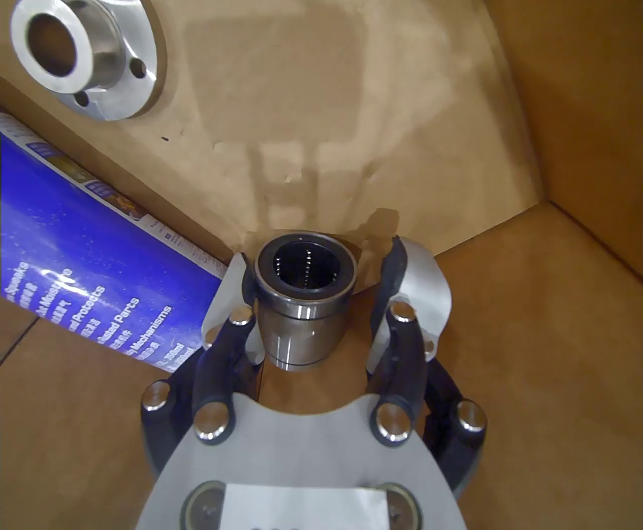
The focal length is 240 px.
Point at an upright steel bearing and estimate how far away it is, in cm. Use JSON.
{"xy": [304, 300], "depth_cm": 9.7}
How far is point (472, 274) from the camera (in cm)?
12.5
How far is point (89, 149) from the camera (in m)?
0.11
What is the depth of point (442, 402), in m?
0.07
